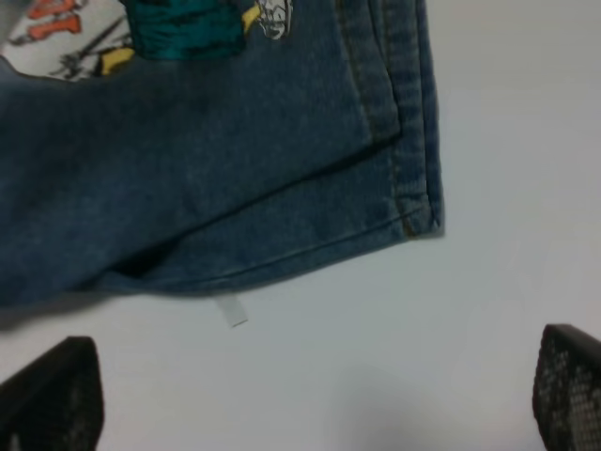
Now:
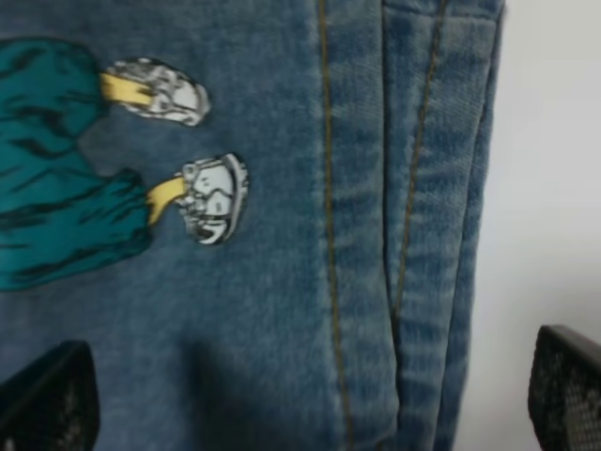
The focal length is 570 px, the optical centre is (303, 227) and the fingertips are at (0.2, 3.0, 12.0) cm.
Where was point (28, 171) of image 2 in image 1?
out of view
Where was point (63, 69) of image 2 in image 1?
out of view
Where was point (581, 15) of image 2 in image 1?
out of view
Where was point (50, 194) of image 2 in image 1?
[197, 6]
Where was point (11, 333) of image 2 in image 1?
[182, 91]
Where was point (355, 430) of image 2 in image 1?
[375, 124]
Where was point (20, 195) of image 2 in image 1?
[181, 7]
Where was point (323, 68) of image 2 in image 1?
out of view
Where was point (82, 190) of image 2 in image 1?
[211, 6]
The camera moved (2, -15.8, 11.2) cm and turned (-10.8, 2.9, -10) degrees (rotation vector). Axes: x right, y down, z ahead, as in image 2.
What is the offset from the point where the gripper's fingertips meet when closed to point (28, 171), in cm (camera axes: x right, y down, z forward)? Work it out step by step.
Match in image 1: out of view, so can't triangulate
Estimated depth: about 14.0 cm
Right of the camera = (x - centre x) * depth / focal length = (28 - 303) * 14.0 / 570 = -6.8 cm
Down from the camera = (y - centre y) * depth / focal length = (171 - 227) * 14.0 / 570 = -1.4 cm
Offset = (right, down, depth) - fingertips = (-6.8, -1.4, 14.0) - (0.2, 3.0, 12.0) = (-7.0, -4.4, 2.0) cm
Would the fingertips close on that exact spot? no
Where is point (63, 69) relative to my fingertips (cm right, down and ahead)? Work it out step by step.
Match in image 1: out of view, so can't triangulate
Estimated depth: about 14.3 cm
Right of the camera = (x - centre x) * depth / focal length = (63 - 303) * 14.3 / 570 = -6.0 cm
Down from the camera = (y - centre y) * depth / focal length = (69 - 227) * 14.3 / 570 = -4.0 cm
Offset = (right, down, depth) - fingertips = (-6.0, -4.0, 14.3) - (0.2, 3.0, 12.0) = (-6.2, -7.0, 2.3) cm
Would the fingertips close on that exact spot? no
